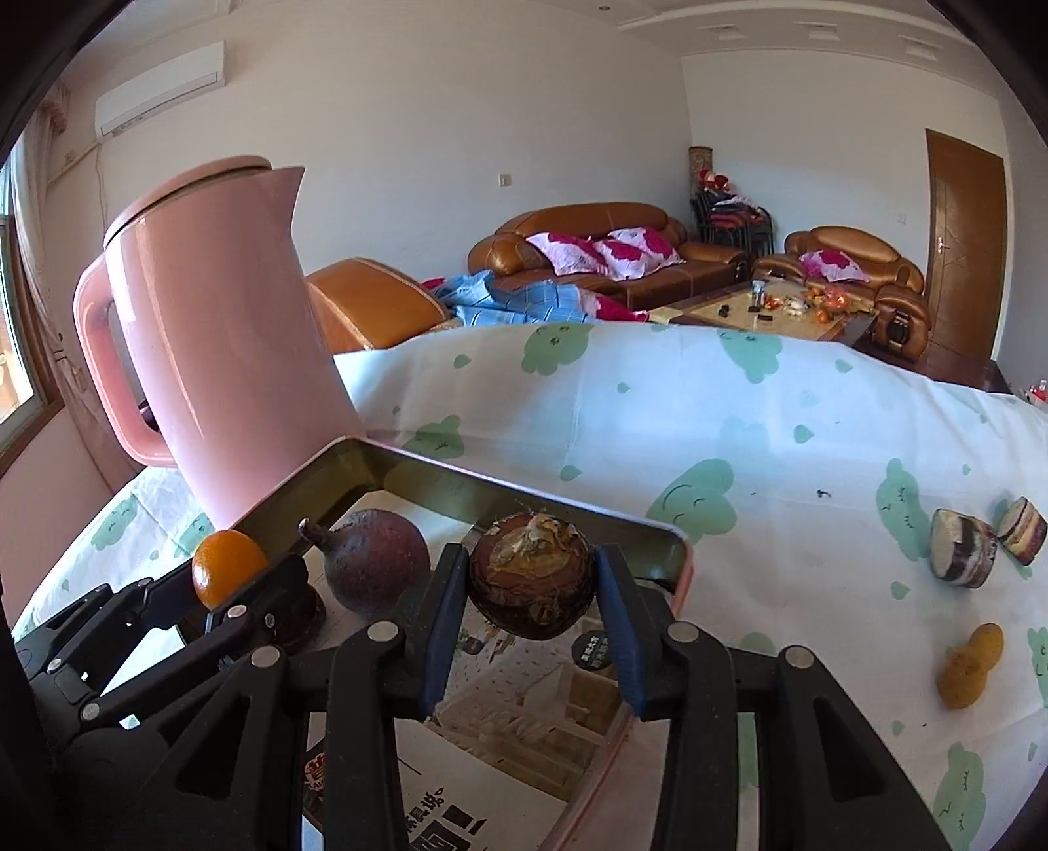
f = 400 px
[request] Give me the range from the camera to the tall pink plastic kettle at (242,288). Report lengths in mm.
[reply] 155 mm
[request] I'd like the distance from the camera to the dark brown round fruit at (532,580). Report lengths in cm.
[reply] 10.7 cm
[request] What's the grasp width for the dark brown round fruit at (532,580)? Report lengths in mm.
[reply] 38 mm
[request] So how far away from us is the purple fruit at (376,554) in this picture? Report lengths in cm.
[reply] 14.9 cm
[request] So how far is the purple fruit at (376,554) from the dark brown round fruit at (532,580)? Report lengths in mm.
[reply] 74 mm
